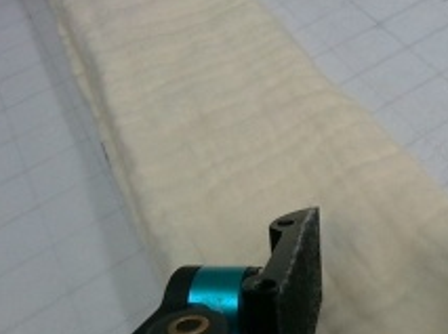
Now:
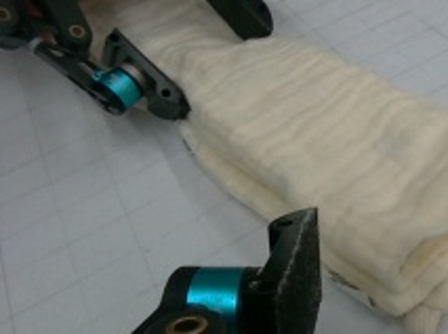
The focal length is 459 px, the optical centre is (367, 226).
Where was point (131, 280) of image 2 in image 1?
[95, 203]
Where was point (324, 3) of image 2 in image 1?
out of view
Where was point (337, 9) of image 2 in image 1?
out of view
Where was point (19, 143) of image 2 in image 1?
out of view
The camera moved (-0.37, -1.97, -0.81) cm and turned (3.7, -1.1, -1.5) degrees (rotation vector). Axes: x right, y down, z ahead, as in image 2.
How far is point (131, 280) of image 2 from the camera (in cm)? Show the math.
Same point in image 1: (95, 203)
Lens distortion: small
With the camera's turn undone = (95, 203) rotated by (-3.7, 1.1, 1.5) degrees = (108, 226)
Disparity in y = 226 − 280 = -54 px
Pixels from centre = 226 − 226 = 0 px
Depth = (focal length × move down − pixels from centre × move ahead) / disparity = (459 × (-1.97) − 0 × (-0.81)) / (-54) = (-904.23 − 0) / (-54) = -904.23 / (-54) = 16.7 cm
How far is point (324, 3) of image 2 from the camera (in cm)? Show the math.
Same point in image 1: out of view, so can't triangulate
Depth ≈ 25.4 cm
